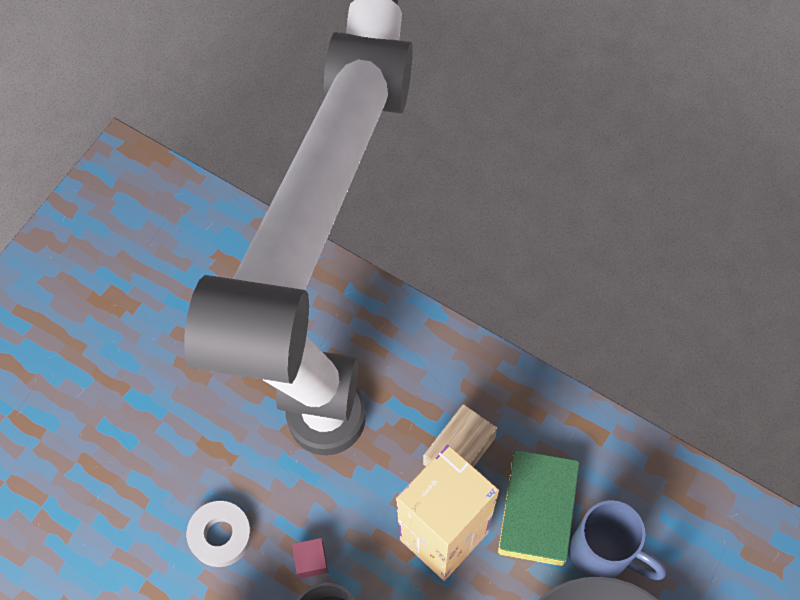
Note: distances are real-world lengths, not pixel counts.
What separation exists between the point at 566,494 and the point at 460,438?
13.1cm

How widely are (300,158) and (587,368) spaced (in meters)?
1.478

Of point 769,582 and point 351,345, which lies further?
point 351,345

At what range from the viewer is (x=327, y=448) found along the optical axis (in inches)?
50.66

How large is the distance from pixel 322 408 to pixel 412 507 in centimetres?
16.4

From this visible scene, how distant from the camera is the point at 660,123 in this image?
2.560 metres

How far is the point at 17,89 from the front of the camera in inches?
103.46

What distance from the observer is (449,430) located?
4.200ft

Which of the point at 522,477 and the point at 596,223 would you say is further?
the point at 596,223

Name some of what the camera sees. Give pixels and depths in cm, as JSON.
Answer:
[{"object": "block", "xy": [464, 436], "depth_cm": 127.7}, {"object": "sponge", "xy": [539, 507], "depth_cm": 125.6}]

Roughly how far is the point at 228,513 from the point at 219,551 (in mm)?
43

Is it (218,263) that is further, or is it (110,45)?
(110,45)

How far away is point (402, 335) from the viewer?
137.2 cm

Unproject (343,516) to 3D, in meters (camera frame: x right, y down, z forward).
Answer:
(-0.063, 0.243, 1.288)

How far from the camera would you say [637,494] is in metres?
1.291

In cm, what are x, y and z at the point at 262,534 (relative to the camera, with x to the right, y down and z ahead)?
(-15.4, 26.2, 128.2)

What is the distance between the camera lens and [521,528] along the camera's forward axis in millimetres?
1247

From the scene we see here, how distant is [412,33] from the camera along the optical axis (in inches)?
105.04
